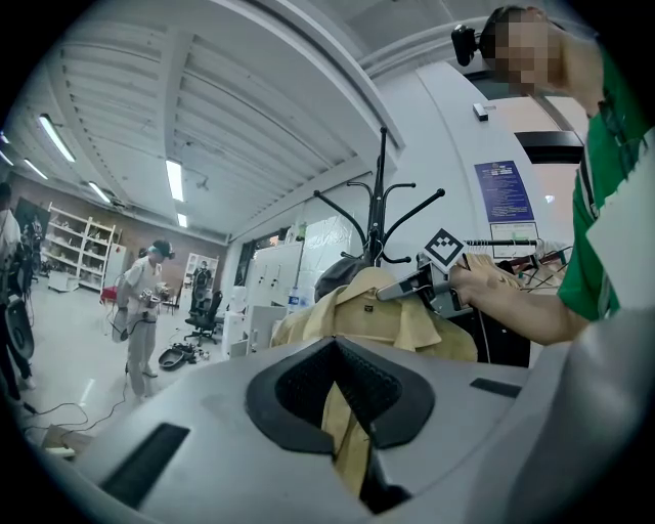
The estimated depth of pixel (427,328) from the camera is 9.7 in.
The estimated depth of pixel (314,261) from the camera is 38.4 in.
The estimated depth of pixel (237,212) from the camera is 126.8 in.
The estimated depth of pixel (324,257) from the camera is 35.9 in.
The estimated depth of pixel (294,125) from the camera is 45.6 in.
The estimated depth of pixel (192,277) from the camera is 143.9 in.
